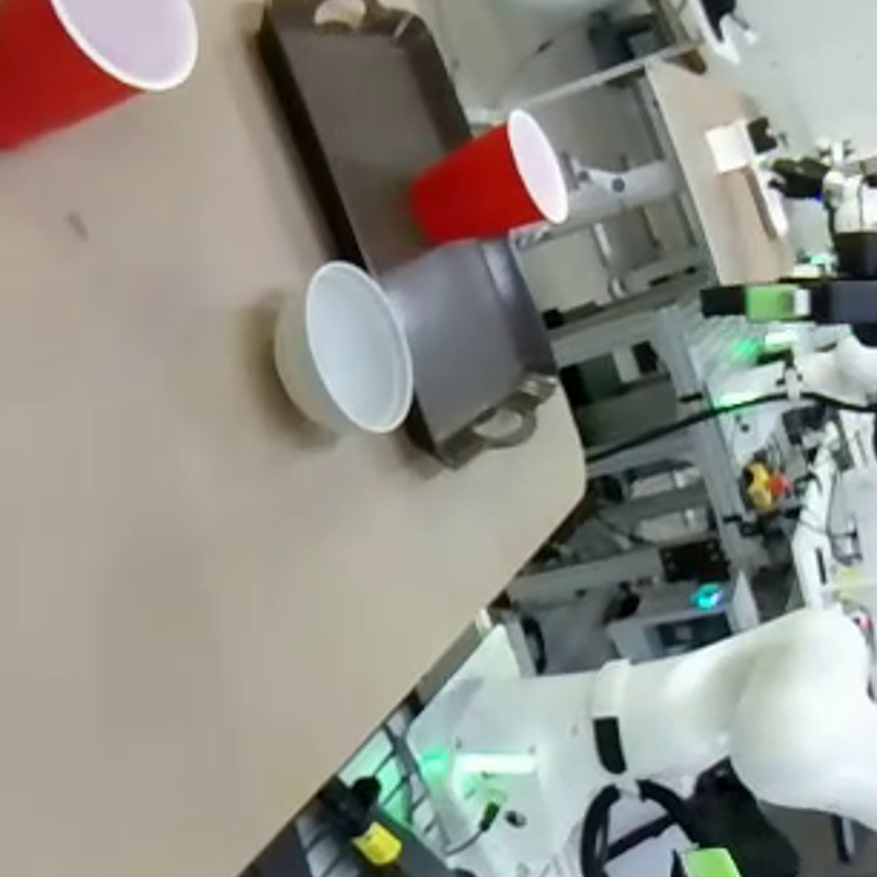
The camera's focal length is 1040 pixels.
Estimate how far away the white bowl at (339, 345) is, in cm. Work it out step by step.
Physical size ≈ 11.5 cm
Opposite edges: (343, 265), (343, 431)
Apparent size = 431 − 265 = 166 px
Distance from the camera = focal length × physical size / apparent size = 1040 × 11.5 / 166 = 72.0 cm
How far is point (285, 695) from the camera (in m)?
0.679
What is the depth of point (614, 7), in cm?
356.5
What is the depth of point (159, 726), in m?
0.582
